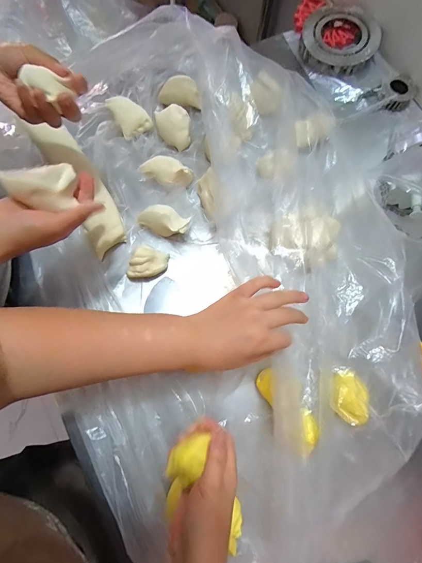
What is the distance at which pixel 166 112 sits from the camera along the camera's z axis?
0.50 metres

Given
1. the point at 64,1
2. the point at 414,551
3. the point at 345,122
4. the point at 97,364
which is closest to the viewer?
the point at 97,364

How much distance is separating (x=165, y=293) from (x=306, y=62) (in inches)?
20.75

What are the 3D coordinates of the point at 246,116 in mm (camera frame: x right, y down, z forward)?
(46, -212, 379)

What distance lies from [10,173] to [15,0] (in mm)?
800

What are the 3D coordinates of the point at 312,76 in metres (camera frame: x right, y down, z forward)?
(0.197, -0.398, 0.570)

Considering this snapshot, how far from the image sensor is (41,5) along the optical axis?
74.4cm

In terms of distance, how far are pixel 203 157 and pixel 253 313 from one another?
0.30 meters

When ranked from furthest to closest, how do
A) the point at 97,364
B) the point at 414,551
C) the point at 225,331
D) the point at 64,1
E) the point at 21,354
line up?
the point at 64,1, the point at 414,551, the point at 225,331, the point at 97,364, the point at 21,354

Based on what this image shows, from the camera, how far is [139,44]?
46.2 centimetres

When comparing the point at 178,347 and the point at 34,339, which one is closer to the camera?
the point at 34,339

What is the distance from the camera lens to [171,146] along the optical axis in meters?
0.53

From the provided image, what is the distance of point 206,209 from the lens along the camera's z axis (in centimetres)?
47.4

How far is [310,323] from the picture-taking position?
16.45 inches

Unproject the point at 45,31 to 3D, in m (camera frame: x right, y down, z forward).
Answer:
(-0.438, -0.660, 0.775)

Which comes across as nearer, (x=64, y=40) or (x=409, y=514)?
(x=409, y=514)

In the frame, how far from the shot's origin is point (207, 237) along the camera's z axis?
1.523 feet

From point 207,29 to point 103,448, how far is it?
592 mm

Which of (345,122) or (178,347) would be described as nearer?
(178,347)

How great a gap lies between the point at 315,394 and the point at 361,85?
56.3 cm

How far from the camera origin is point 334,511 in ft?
1.21

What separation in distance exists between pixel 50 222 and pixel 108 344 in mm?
139

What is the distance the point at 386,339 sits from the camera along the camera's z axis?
13.40 inches
